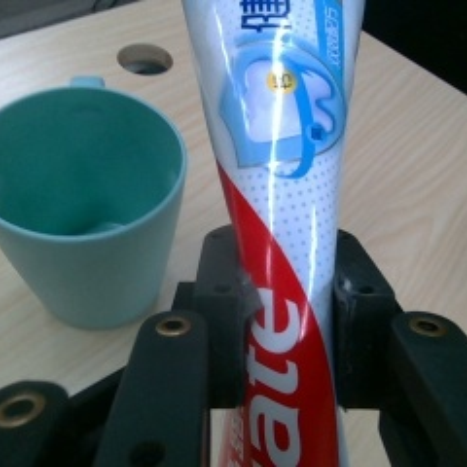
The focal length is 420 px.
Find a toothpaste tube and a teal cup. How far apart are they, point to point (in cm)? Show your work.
Toothpaste tube: pixel (275, 45), depth ~ 8.2 cm
Teal cup: pixel (72, 170), depth ~ 22.4 cm
Gap in the image plane ~ 9.5 cm
Depth gap = 22.4 - 8.2 = 14.2 cm
Straight-line distance = sqrt(gap in the image plane**2 + depth gap**2) = sqrt(9.5**2 + 14.2**2) = 17.1 cm
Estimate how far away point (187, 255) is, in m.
0.270
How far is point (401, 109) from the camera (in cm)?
41.0
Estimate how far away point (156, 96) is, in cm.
35.8
